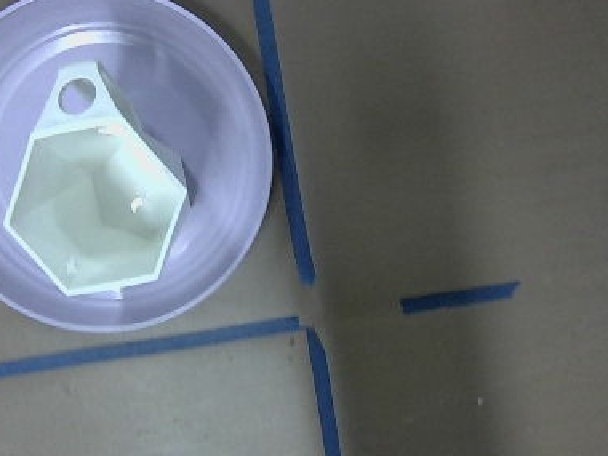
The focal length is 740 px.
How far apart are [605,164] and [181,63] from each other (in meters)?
0.262

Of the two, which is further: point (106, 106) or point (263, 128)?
point (263, 128)

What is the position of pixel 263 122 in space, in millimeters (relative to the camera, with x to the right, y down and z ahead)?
(-23, -60, 420)

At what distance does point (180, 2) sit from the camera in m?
0.436

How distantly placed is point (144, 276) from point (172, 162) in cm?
7.0

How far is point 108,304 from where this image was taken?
1.464 feet

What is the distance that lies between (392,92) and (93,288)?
209mm

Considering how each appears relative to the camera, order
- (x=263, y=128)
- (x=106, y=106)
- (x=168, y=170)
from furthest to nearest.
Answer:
(x=263, y=128)
(x=168, y=170)
(x=106, y=106)

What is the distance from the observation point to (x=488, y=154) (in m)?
0.451

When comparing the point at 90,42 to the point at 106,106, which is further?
the point at 90,42

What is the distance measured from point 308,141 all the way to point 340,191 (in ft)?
0.118

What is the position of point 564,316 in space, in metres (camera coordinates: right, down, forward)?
(0.162, 0.055, 0.464)

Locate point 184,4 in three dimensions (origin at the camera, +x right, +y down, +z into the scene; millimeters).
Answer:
(-70, -132, 436)

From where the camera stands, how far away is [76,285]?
362 mm

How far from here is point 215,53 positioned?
42.2 centimetres

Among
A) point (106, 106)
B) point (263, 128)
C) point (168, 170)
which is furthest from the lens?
point (263, 128)

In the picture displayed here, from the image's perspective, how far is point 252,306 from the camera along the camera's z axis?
0.461 metres

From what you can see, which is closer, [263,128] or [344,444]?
[263,128]

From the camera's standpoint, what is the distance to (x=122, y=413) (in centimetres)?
46.9

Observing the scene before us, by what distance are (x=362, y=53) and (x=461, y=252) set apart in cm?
13.5

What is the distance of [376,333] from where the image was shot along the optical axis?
18.27 inches

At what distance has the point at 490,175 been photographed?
452 millimetres

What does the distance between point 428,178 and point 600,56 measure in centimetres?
12.5
